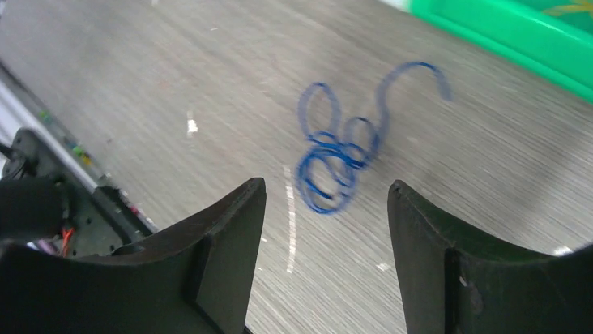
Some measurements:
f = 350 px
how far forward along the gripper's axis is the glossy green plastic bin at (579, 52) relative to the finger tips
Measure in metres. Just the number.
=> 0.047
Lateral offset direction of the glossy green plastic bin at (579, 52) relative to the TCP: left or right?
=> right
